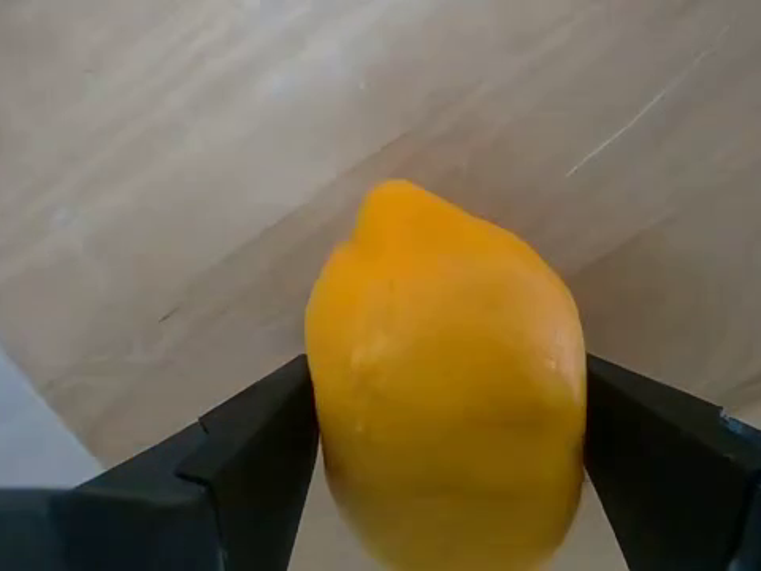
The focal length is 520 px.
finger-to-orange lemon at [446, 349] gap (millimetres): 32
